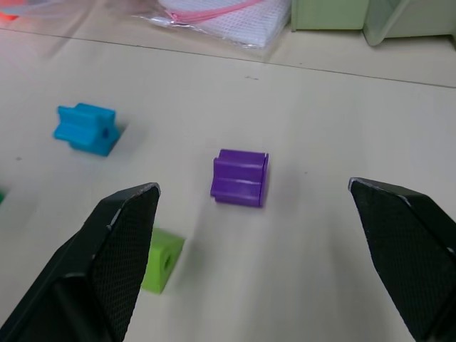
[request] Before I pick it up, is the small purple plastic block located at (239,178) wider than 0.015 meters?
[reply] yes
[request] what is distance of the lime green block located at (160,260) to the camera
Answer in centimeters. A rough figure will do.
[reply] approximately 14 centimeters
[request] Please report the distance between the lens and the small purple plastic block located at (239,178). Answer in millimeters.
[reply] approximately 162 millimeters
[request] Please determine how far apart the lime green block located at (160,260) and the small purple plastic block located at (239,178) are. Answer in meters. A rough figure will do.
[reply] approximately 0.06 meters
